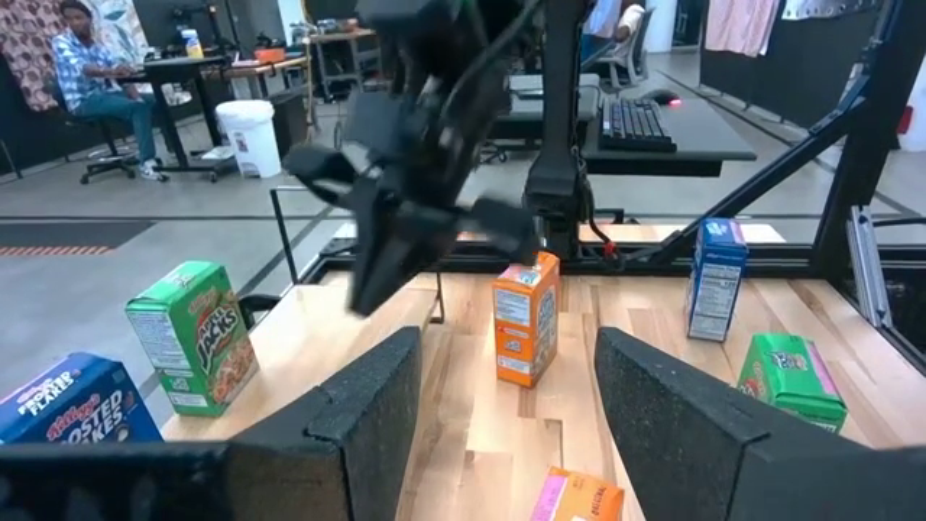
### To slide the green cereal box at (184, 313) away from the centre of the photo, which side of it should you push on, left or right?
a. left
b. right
b

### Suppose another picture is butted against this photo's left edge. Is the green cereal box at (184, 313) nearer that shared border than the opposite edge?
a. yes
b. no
a

